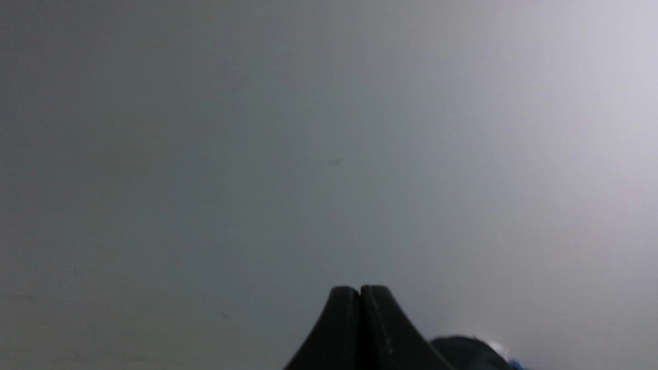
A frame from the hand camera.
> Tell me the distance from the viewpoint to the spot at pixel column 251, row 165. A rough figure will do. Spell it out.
thirty-eight centimetres
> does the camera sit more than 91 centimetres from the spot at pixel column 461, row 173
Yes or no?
no
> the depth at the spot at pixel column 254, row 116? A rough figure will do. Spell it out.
thirty-seven centimetres
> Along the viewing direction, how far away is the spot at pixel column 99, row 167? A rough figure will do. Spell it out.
thirty-six centimetres
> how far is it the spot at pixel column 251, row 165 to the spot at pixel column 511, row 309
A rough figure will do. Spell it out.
twenty-six centimetres
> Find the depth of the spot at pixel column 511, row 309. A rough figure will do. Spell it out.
forty-three centimetres
